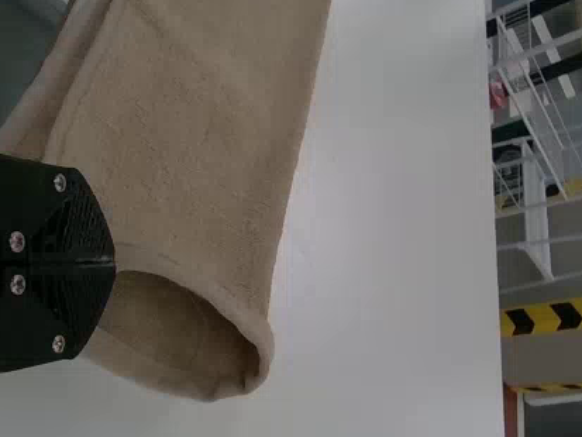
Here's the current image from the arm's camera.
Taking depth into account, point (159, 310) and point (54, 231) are 6 inches apart.
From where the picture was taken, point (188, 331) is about 12 inches away.
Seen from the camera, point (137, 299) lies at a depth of 11 inches.
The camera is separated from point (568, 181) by 97 inches.
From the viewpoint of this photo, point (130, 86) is 12 inches away.
